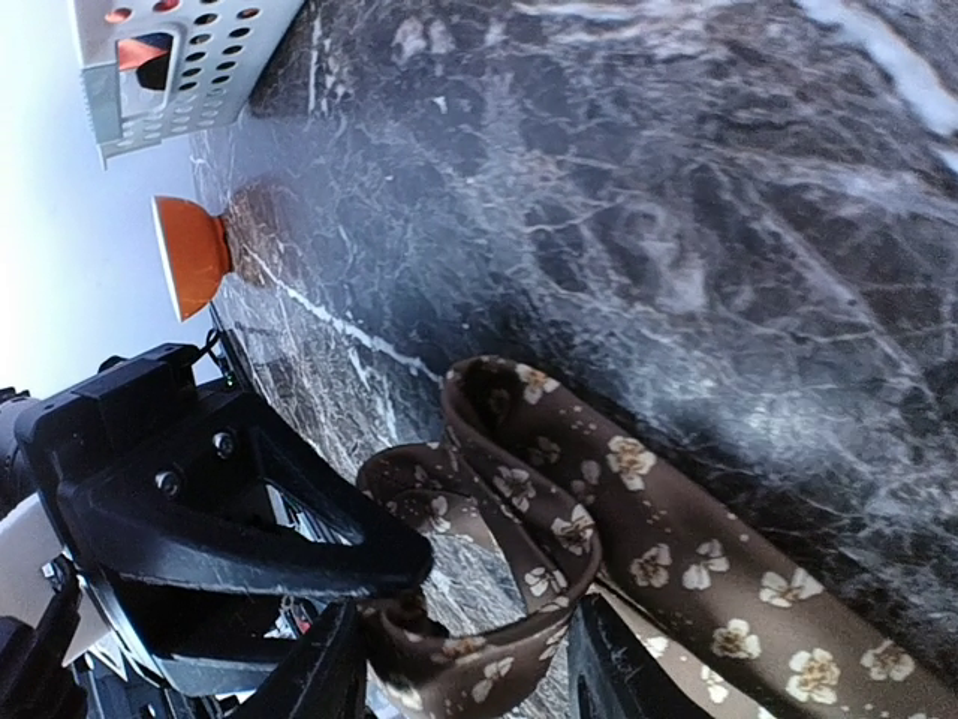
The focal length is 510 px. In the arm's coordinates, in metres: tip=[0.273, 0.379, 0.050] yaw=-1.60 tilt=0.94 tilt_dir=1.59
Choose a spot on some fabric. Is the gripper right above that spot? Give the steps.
Fabric: at (530, 475)
Spot straight below the gripper: (526, 584)
Error right in the image ≈ -0.011 m
Error up in the image ≈ 0.020 m
Image right, in the arm's axes = (cos(yaw), sin(yaw)) = (cos(-1.60), sin(-1.60)) = (-0.029, -1.000)
Image up, in the arm's axes = (-sin(yaw), cos(yaw)) = (1.000, -0.029)
Move = error right × image right + error up × image up = -0.011 × (-0.029, -1.000) + 0.020 × (1.000, -0.029) = (0.020, 0.010) m
New position = tip + move = (0.273, 0.379) + (0.020, 0.010) = (0.293, 0.389) m
Distance to move = √(0.020² + 0.010²) = 0.022 m
Lined up (within 0.02 m)? 0.022 ≥ 0.02, so no
